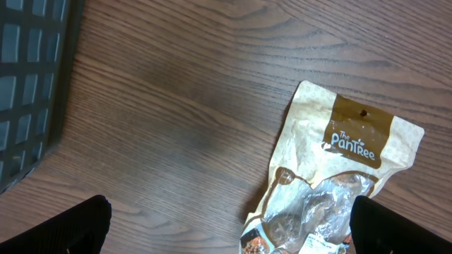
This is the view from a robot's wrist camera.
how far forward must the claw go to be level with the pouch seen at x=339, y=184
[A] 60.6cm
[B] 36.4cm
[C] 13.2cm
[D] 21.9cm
[C]
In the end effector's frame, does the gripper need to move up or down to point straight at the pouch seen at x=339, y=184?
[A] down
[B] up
[A]
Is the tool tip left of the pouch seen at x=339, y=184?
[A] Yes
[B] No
[A]
